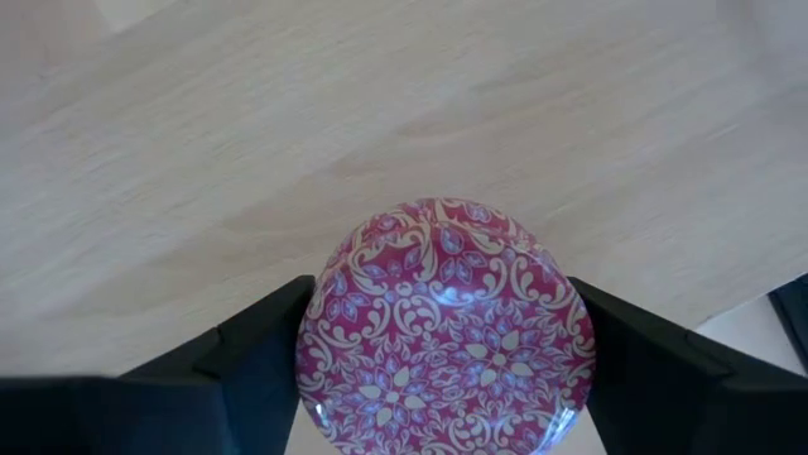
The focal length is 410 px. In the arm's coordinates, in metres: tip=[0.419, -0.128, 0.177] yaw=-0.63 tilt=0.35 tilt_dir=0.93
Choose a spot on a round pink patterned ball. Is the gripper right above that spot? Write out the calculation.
Round pink patterned ball: at (442, 329)
Spot straight below the gripper: (442, 295)
Error right in the image: about -0.003 m
Error up in the image: about -0.001 m
Image right, in the arm's axes = (cos(yaw), sin(yaw)) = (cos(-0.63), sin(-0.63)) = (0.808, -0.589)
Image up, in the arm's axes = (-sin(yaw), cos(yaw)) = (0.589, 0.808)
Move = error right * image right + error up * image up = -0.003 * (0.808, -0.589) + (-0.001) * (0.589, 0.808) = (-0.003, 0.001) m
Target = tip + move = (0.419, -0.128) + (-0.003, 0.001) = (0.416, -0.127) m
Distance to move = sqrt((-0.003)^2 + 0.001^2) = 0.003 m
Lined up (within 0.02 m)? 0.003 < 0.02, so yes
